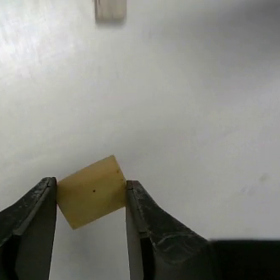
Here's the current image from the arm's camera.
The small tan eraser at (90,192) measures 30 mm across.
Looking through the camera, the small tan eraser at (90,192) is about 140 mm away.
